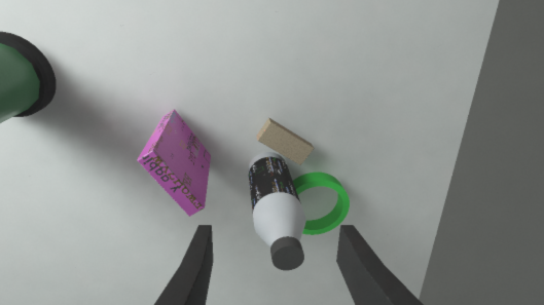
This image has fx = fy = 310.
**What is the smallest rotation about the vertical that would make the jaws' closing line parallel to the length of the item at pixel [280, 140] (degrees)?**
33 deg.

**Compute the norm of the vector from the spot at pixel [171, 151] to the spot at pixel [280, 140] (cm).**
15 cm.

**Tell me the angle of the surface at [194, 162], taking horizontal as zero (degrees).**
90 deg.

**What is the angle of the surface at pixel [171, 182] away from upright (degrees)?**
89 deg.

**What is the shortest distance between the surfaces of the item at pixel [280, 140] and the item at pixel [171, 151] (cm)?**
7 cm.

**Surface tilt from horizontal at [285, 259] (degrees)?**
0 deg.

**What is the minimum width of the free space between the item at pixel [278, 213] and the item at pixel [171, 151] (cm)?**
5 cm.

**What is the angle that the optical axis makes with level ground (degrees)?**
64 deg.

